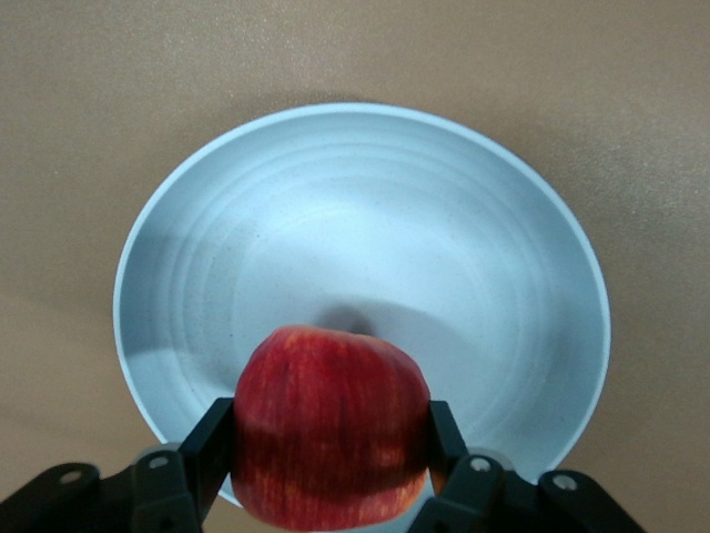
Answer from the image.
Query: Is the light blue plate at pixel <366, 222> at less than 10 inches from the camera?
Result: yes
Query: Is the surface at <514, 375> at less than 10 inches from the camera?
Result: yes
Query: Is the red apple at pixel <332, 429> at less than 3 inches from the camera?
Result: no
